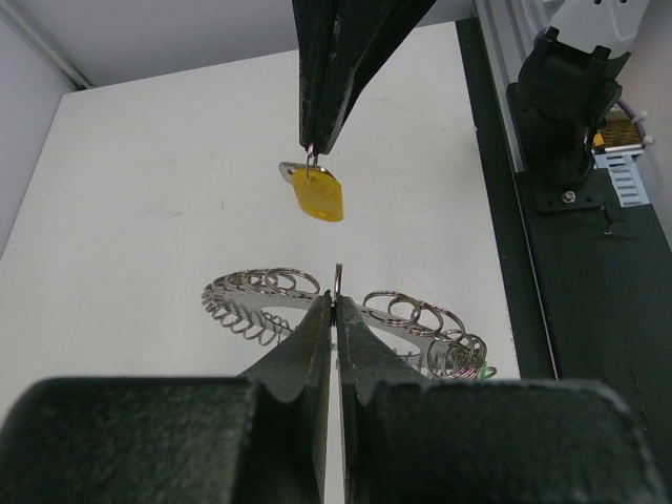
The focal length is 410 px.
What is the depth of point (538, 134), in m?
0.46
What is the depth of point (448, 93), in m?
0.57
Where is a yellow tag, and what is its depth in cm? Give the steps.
Pixel: (318, 193)
Endpoints: (296, 195), (341, 195)
Apparent size = 341 - 296 = 45 px
Real size ~ 1.9 cm
Depth = focal length * real size / apparent size = 410 * 1.9 / 45 = 17.3 cm
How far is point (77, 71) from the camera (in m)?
0.78
